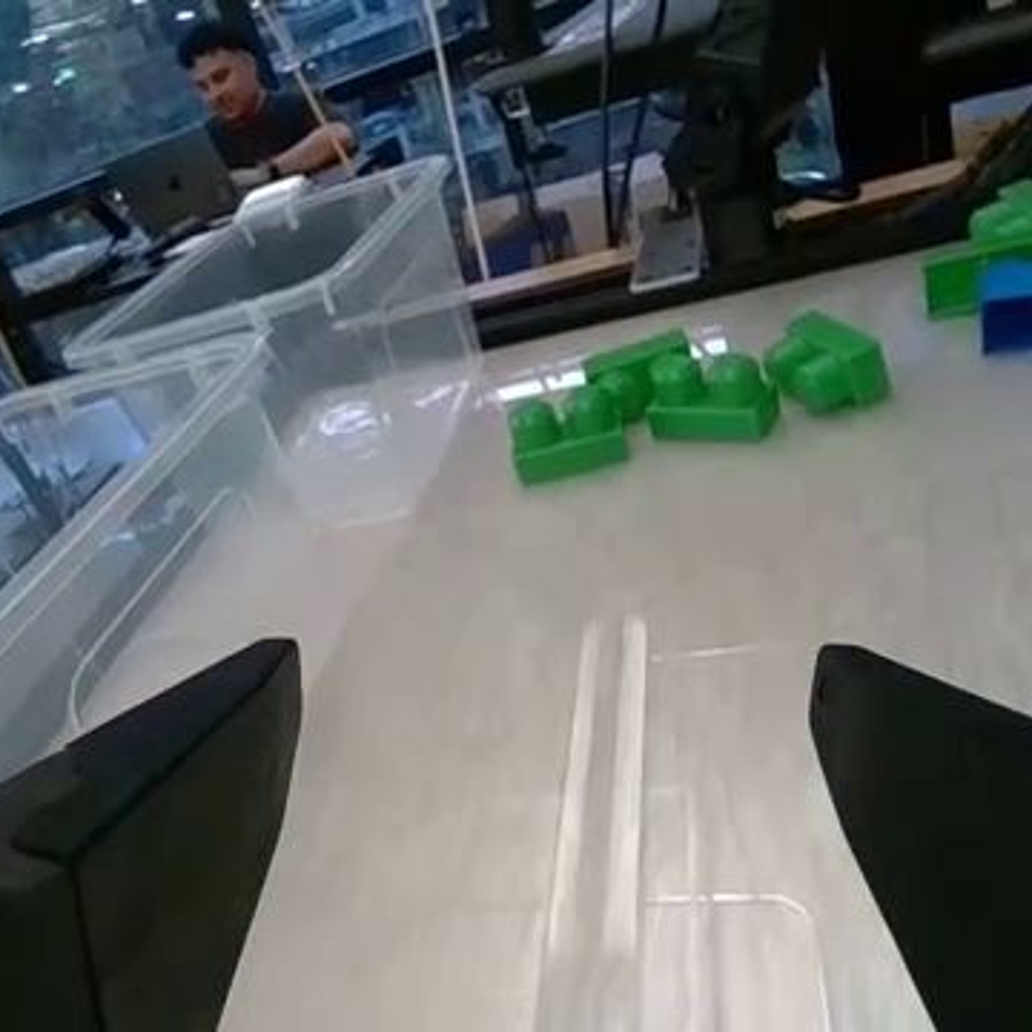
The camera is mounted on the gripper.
To blur out the blue block at (x=1027, y=288) for privacy, which half of the image should I blur, right or left? right
With the camera looking straight north, which compass direction, west or east, leads from the blue block at (x=1027, y=288) toward the green block at (x=715, y=402)? west
